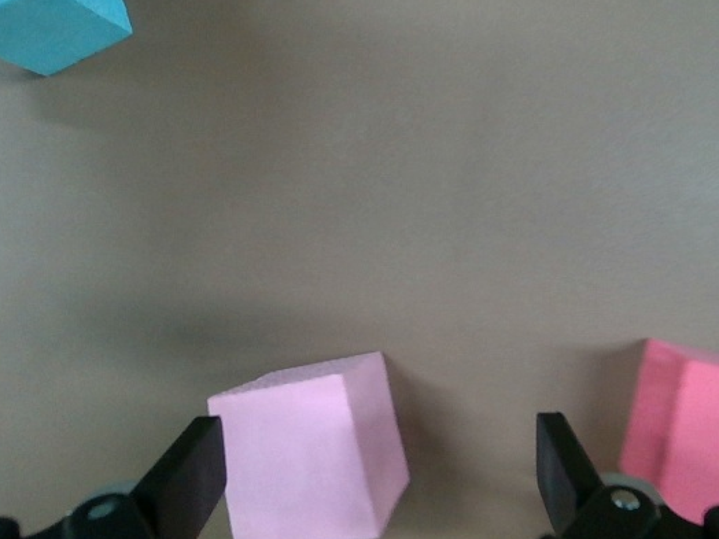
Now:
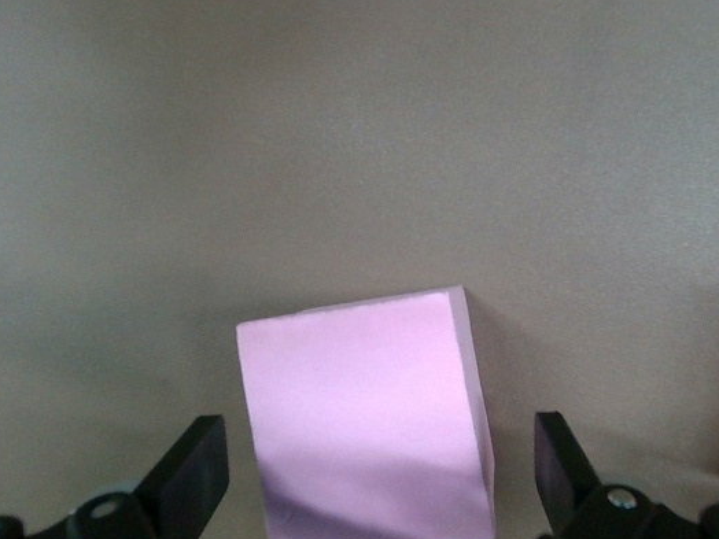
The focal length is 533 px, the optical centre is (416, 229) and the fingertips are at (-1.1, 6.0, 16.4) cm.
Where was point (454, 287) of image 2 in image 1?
[374, 352]
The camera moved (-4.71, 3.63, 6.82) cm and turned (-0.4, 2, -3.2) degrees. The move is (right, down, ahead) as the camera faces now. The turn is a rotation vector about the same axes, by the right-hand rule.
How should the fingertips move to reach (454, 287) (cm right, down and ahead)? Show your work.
Same point in image 1: (374, 352)
Lens distortion: small
Without the rotation = (374, 352) rotated by (0.4, -2, 3.2) degrees = (349, 345)
Shift in x = 349 - 454 = -105 px
Pixels from centre = 349 - 416 = -67 px
Depth = (focal length · move right - pixels from centre · move ahead) / shift = (533 · (-4.71) - (-67) · 6.82) / (-105) = (-2510.43 - (-456.94)) / (-105) = -2053.49 / (-105) = 19.6 cm
Right of the camera = (x - centre x) · depth / focal length = (454 - 416) · 19.6 / 533 = 1.4 cm
Down from the camera = (y - centre y) · depth / focal length = (287 - 229) · 19.6 / 533 = 2.1 cm
Offset = (right, down, depth) - fingertips = (1.4, 2.1, 19.6) - (-1.1, 6.0, 16.4) = (2.5, -3.9, 3.2) cm
Between the fingers? no
